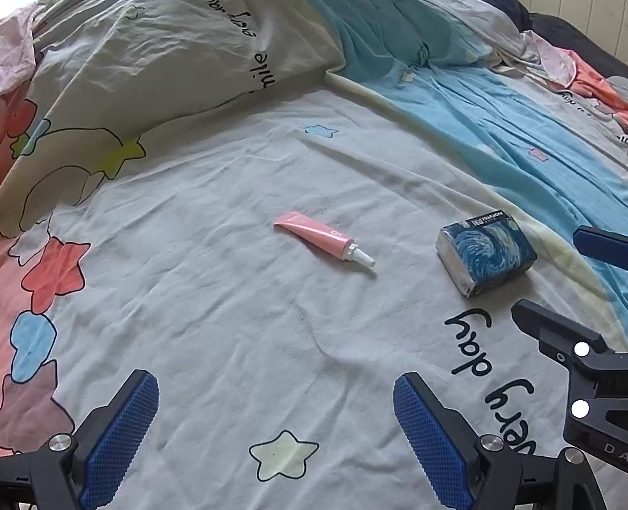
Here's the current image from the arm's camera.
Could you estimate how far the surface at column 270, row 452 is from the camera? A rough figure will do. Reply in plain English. It's about 14 cm away.
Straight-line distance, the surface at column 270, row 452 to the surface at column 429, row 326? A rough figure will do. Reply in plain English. My estimate is 11 cm.
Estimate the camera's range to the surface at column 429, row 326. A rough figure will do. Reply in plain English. Close to 18 cm.
